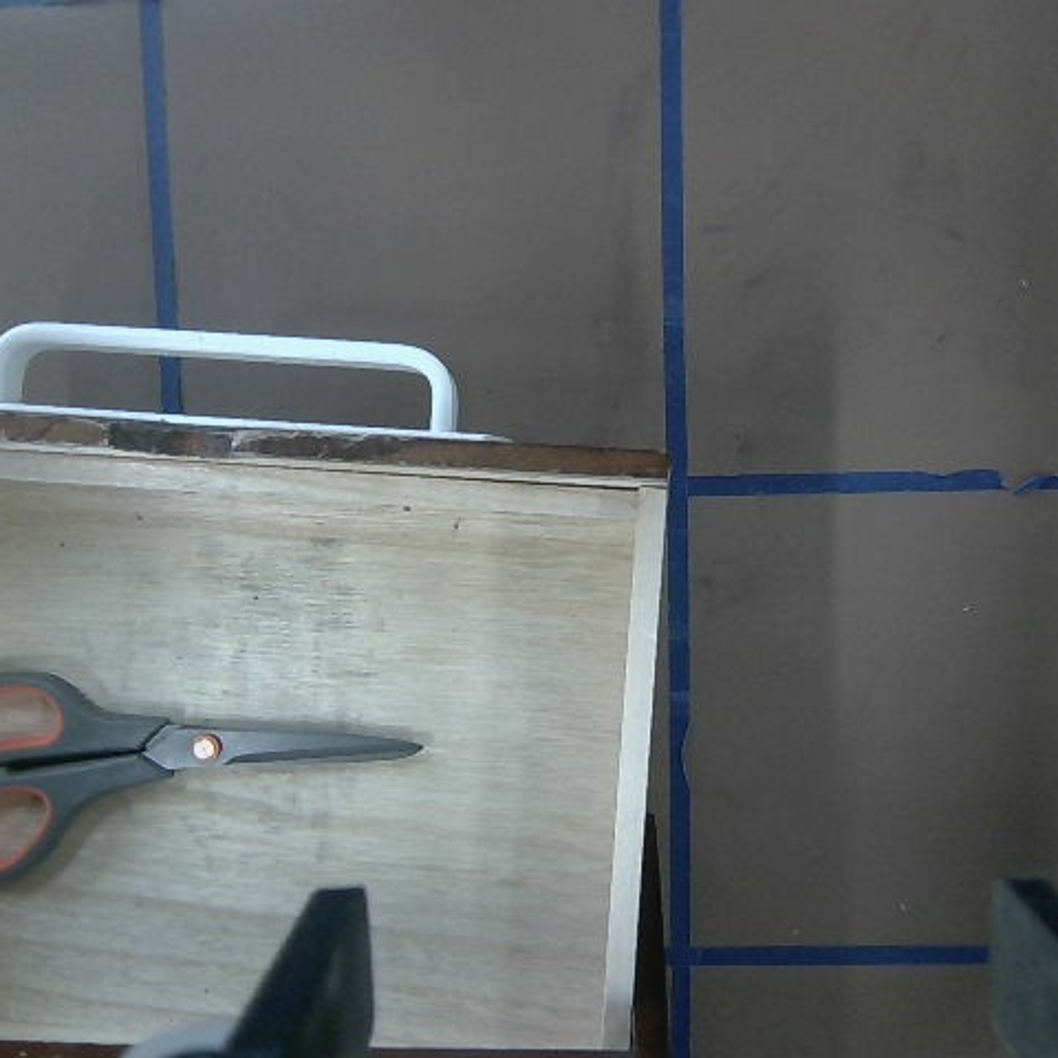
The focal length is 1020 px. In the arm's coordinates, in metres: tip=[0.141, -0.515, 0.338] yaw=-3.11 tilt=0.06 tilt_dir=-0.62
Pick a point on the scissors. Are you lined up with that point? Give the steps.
Scissors: at (51, 750)
Spot straight below the gripper: (660, 664)
Gap right in the picture: about -0.222 m
Gap up in the picture: about -0.030 m
Picture right, in the arm's axes = (cos(yaw), sin(yaw)) = (cos(-3.11), sin(-3.11)) = (-1.000, -0.032)
Picture up, in the arm's axes = (-sin(yaw), cos(yaw)) = (0.032, -1.000)
Move = gap right * picture right + gap up * picture up = -0.222 * (-1.000, -0.032) + (-0.030) * (0.032, -1.000) = (0.221, 0.037) m
Goal = tip + move = (0.141, -0.515) + (0.221, 0.037) = (0.362, -0.478) m
Distance to move = sqrt(0.221^2 + 0.037^2) = 0.224 m
Lined up (within 0.02 m)? 0.224 >= 0.02, so no
